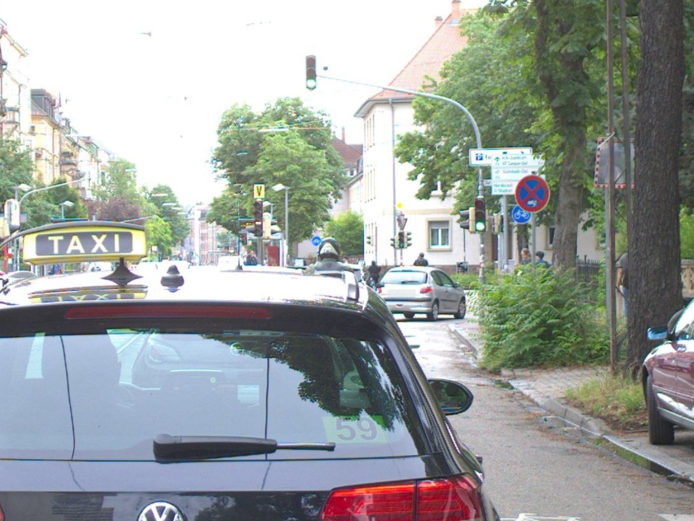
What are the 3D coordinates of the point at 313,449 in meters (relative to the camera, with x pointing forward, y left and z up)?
(5.09, 0.08, -0.44)

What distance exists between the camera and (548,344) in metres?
31.7

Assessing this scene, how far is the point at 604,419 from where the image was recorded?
21.3m

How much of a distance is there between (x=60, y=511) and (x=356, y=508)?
0.70m

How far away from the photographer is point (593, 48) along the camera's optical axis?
2991cm

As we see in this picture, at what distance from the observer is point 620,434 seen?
20.6 m

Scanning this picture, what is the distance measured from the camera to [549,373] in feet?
101

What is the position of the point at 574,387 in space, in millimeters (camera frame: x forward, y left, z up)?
(26999, -2799, -1543)

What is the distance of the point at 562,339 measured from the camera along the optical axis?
31869mm

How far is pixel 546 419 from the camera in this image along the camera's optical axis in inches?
860

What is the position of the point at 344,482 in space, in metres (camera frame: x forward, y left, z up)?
(5.07, 0.01, -0.51)

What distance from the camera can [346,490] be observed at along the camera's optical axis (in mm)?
5071

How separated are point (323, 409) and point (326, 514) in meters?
0.26

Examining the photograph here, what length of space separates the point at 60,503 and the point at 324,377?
0.68 metres

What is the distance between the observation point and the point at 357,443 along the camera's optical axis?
513cm
